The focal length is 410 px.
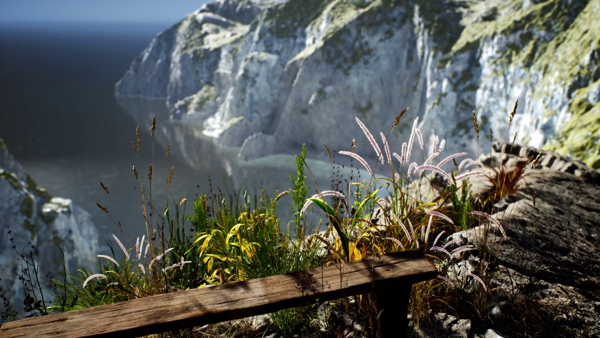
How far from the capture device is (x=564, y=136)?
52.0 ft

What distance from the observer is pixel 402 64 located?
165ft

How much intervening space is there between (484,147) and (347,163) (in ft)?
57.2

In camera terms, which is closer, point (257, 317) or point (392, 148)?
point (257, 317)

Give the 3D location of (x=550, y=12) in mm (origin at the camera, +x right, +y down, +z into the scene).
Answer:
(19539, -12155, 31609)

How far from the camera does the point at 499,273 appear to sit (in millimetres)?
3059

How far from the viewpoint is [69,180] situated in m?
53.3

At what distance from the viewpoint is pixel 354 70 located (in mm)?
52344

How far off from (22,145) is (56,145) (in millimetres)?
5208

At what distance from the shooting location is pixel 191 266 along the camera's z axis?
11.1ft

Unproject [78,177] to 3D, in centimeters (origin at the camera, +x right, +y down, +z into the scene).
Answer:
(-2951, 116, 5412)

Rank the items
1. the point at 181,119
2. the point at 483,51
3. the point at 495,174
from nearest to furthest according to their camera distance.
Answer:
1. the point at 495,174
2. the point at 483,51
3. the point at 181,119

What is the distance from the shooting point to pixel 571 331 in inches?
102

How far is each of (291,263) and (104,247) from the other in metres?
39.7

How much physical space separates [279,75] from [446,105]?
26835 millimetres

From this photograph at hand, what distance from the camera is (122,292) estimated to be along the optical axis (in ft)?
9.53

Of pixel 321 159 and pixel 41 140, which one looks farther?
pixel 41 140

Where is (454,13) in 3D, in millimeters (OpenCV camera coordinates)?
(16993, -17044, 44594)

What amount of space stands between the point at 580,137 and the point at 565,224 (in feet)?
31.5

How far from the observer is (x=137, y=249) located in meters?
2.48

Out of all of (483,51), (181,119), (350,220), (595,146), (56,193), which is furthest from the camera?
(181,119)

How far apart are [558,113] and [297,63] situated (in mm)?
37578

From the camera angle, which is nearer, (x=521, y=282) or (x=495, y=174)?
(x=521, y=282)
